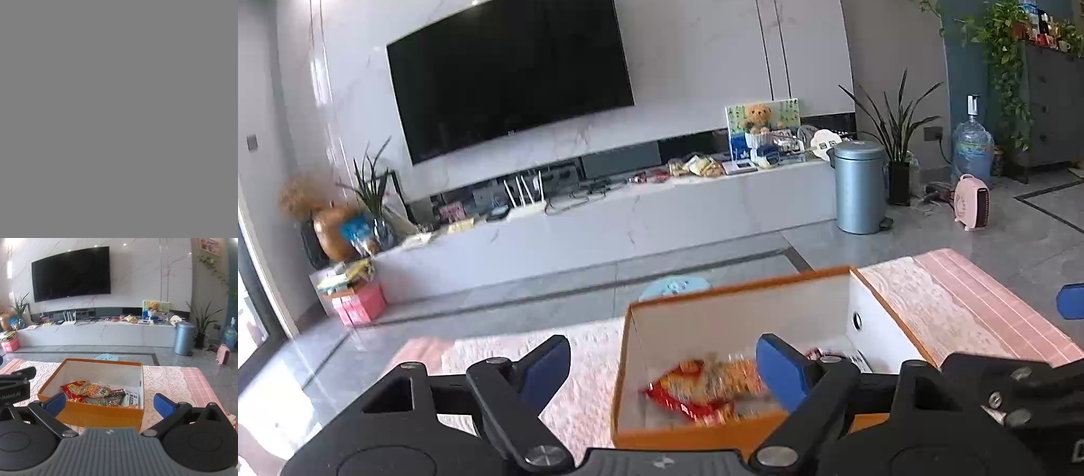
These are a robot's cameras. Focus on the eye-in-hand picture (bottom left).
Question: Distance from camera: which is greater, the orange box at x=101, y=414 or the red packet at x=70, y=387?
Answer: the red packet

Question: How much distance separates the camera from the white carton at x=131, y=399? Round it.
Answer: approx. 0.4 m

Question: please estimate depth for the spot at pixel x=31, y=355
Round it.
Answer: approx. 1.7 m

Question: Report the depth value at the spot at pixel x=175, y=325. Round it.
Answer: approx. 1.7 m

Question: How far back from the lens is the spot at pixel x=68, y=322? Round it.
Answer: approx. 1.9 m

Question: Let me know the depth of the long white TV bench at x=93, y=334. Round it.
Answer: approx. 1.8 m

